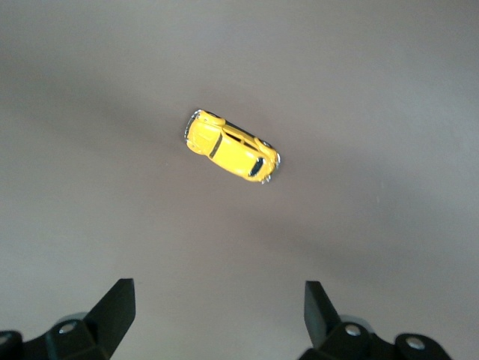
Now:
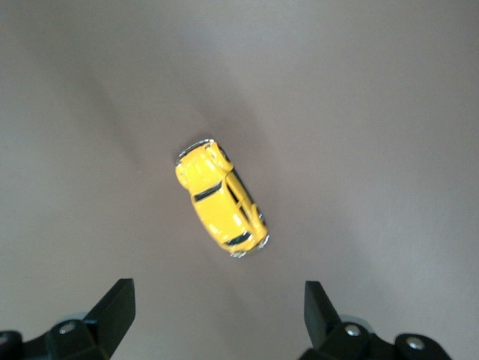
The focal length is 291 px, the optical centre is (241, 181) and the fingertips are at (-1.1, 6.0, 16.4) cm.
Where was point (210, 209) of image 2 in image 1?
[227, 157]
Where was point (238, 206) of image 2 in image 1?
[242, 143]
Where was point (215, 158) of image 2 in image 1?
[209, 120]
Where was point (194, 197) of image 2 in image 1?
[210, 156]
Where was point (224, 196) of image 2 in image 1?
[229, 142]
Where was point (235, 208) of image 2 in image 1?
[242, 146]
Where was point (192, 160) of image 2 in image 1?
[194, 132]
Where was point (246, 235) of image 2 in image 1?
[260, 161]
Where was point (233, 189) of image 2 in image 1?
[233, 133]
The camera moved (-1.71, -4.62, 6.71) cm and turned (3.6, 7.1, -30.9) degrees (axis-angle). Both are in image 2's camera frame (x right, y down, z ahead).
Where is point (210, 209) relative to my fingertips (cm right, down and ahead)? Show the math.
Same point in image 1: (227, 157)
Lens distortion: small
With the camera's turn undone = (227, 157) rotated by (-3.6, -7.1, 30.9) degrees = (202, 161)
Shift in y = 161 − 209 = -48 px
Pixels from centre = 161 − 181 = -20 px
Depth = (focal length × move down − pixels from centre × move ahead) ÷ shift = (291 × (-4.62) − (-20) × 6.71) ÷ (-48) = (-1344.42 − (-134.2)) ÷ (-48) = -1210.22 ÷ (-48) = 25.2 cm
Right of the camera = (x − centre x) × depth ÷ focal length = (210 − 241) × 25.2 ÷ 291 = -2.7 cm
Down from the camera = (y − centre y) × depth ÷ focal length = (209 − 181) × 25.2 ÷ 291 = 2.4 cm
From the fingertips = (right, down, depth) − fingertips = (-2.7, 2.4, 25.2) − (-1.1, 6.0, 16.4) = (-1.6, -3.6, 8.8) cm
Between the fingers? no
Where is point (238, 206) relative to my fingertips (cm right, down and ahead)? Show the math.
Same point in image 1: (242, 143)
Lens distortion: small
With the camera's turn undone = (242, 143) rotated by (-3.6, -7.1, 30.9) degrees = (222, 157)
Shift in y = 157 − 206 = -49 px
Pixels from centre = 157 − 181 = -24 px
Depth = (focal length × move down − pixels from centre × move ahead) ÷ shift = (291 × (-4.62) − (-24) × 6.71) ÷ (-49) = (-1344.42 − (-161.04)) ÷ (-49) = -1183.38 ÷ (-49) = 24.2 cm
Right of the camera = (x − centre x) × depth ÷ focal length = (238 − 241) × 24.2 ÷ 291 = -0.2 cm
Down from the camera = (y − centre y) × depth ÷ focal length = (206 − 181) × 24.2 ÷ 291 = 2.1 cm
From the fingertips = (right, down, depth) − fingertips = (-0.2, 2.1, 24.2) − (-1.1, 6.0, 16.4) = (0.9, -3.9, 7.8) cm
Between the fingers? no
